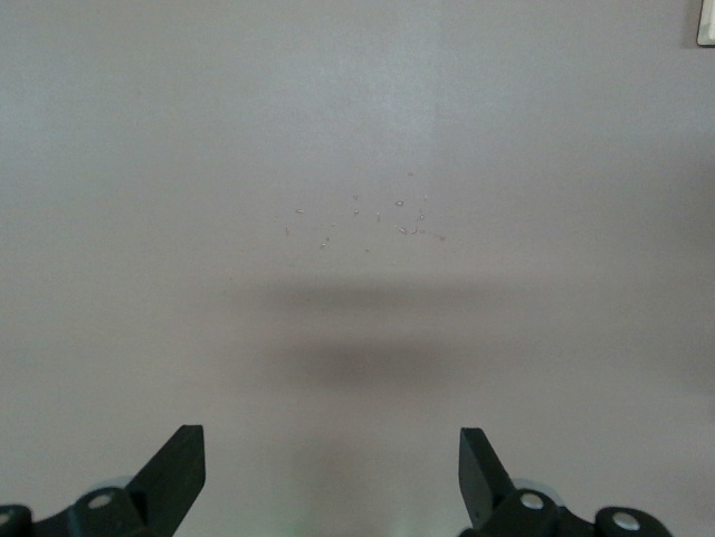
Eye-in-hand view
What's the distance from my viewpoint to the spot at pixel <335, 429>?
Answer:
About 529 mm.
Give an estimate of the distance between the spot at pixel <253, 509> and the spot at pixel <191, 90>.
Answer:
About 514 mm, straight-line.
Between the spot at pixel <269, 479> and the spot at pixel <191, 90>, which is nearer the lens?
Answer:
The spot at pixel <191, 90> is closer.
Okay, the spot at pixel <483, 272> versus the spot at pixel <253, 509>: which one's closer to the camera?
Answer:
the spot at pixel <483, 272>
